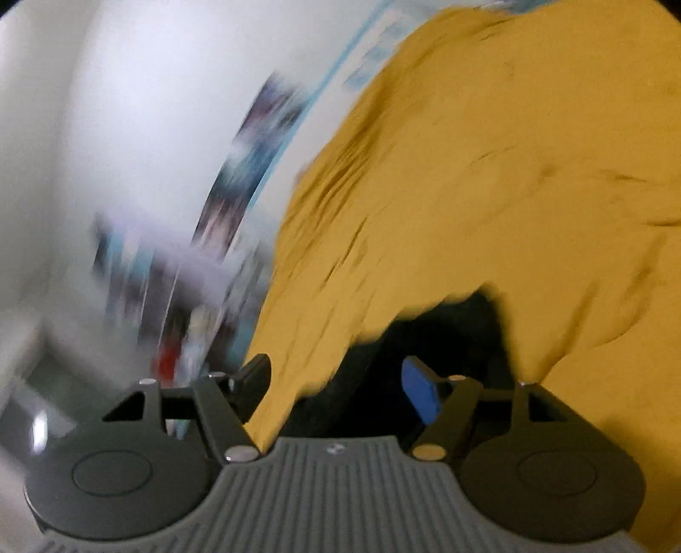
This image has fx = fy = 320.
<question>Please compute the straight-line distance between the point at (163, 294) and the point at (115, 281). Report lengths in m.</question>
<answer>0.6</answer>
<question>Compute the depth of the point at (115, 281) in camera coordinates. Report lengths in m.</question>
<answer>2.4</answer>
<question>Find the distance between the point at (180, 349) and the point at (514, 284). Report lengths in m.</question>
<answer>2.7</answer>
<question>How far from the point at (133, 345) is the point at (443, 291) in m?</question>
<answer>3.2</answer>
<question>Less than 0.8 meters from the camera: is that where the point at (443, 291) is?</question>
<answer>Yep.</answer>
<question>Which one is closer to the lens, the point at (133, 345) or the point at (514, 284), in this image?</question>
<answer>point at (514, 284)</answer>
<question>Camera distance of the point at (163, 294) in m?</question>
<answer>2.4</answer>
